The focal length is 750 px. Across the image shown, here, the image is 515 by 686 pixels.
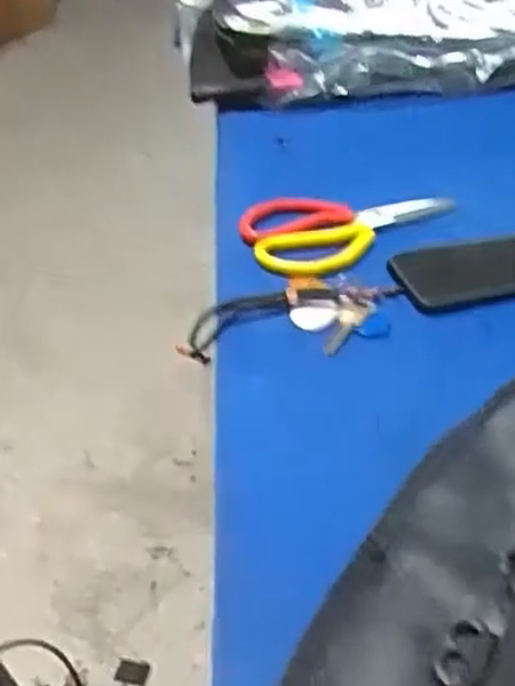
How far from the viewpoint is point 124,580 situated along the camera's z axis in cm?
126.6

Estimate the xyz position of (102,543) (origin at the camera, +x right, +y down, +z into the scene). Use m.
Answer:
(-0.269, 0.349, 1.323)

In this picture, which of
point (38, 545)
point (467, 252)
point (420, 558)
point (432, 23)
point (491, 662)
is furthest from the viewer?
point (38, 545)

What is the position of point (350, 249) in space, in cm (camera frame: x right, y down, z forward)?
(8.1, -8.1, 64.1)

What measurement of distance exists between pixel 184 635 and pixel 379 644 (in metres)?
0.884

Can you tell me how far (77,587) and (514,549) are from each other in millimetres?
1005

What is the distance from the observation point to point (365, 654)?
1.212 feet

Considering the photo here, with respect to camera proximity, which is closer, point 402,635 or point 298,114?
point 402,635

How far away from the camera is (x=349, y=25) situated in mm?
1006

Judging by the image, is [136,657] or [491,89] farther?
[136,657]

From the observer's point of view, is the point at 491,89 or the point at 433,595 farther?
the point at 491,89

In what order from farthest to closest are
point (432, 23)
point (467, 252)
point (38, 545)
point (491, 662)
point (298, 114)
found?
point (38, 545)
point (432, 23)
point (298, 114)
point (467, 252)
point (491, 662)

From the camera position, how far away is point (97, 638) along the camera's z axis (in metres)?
1.203

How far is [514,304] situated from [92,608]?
0.923m

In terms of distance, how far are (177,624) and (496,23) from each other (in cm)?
107.0

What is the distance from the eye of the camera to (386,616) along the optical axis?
0.384m

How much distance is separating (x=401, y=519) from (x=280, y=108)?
59.3 cm

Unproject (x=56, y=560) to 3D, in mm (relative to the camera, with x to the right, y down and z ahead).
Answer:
(-342, 372, 1302)

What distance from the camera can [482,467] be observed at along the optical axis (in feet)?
1.497

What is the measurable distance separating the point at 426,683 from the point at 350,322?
0.277 meters

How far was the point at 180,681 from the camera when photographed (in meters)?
1.135

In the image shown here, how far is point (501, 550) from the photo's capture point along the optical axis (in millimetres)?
410

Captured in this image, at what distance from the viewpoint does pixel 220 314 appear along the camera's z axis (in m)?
0.587
